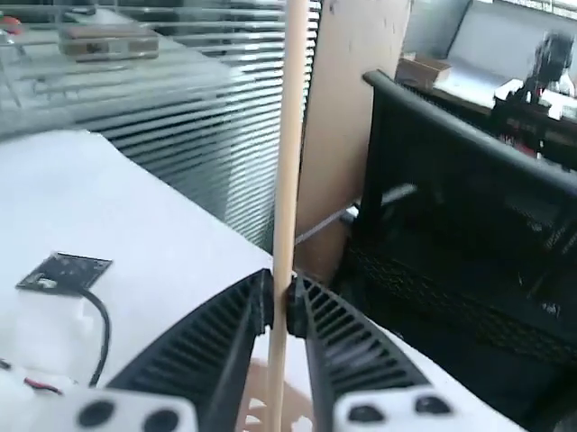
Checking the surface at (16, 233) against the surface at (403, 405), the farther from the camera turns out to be the surface at (16, 233).
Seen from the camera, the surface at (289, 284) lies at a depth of 13.2 centimeters.
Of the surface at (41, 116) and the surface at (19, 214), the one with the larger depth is the surface at (41, 116).
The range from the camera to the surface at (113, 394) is 7.7 centimeters.
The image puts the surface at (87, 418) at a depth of 7.3 centimeters.
